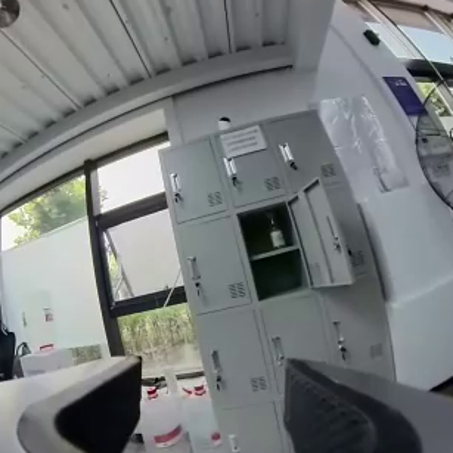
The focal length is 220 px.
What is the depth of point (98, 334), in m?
1.884
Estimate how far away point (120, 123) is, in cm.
176.9
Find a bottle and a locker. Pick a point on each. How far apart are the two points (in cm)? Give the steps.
Bottle: at (279, 241), depth ≈ 109.1 cm
Locker: at (239, 378), depth ≈ 94.1 cm
Difference in the image plane ≈ 67.3 cm
Depth difference = 109.1 - 94.1 = 15.0 cm
Distance = √(difference in the image plane² + depth difference²) = √(67.3² + 15.0²) = 69.0 cm
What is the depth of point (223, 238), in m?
1.041
